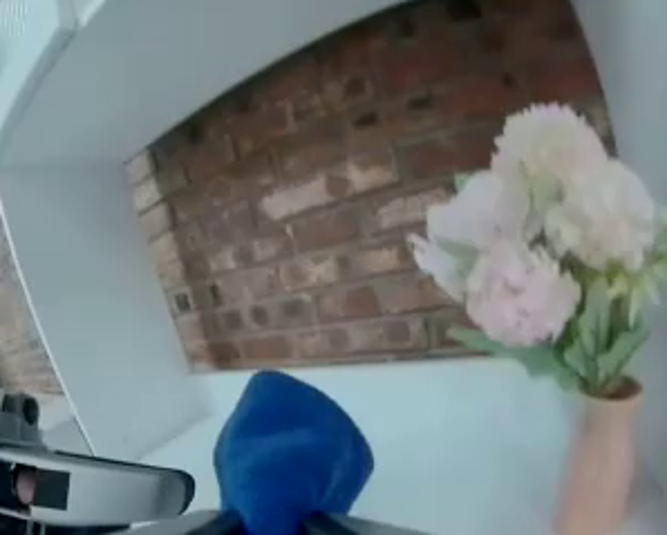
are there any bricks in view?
yes, there are.
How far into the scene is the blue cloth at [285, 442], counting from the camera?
around 0.103m
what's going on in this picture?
a gripper is holding something blue and soft-looking in front of a white surface, with a brick wall panel behind and a vase of pale flowers on the right.
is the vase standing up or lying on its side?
it's standing upright.
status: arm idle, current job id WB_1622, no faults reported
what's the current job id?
the current job id is WB_1622.
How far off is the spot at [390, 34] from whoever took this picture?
around 0.442m
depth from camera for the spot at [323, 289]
around 0.550m
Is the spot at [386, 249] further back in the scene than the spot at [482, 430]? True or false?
true
